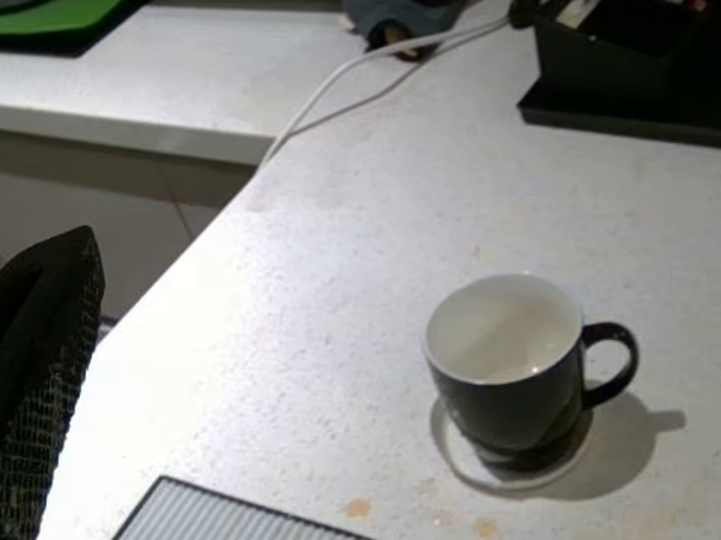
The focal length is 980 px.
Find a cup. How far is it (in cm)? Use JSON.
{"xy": [511, 342], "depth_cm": 56.2}
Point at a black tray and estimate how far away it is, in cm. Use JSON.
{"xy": [718, 86], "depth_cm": 81.5}
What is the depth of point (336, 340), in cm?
71.6
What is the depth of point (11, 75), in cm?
119.9
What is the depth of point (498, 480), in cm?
59.3
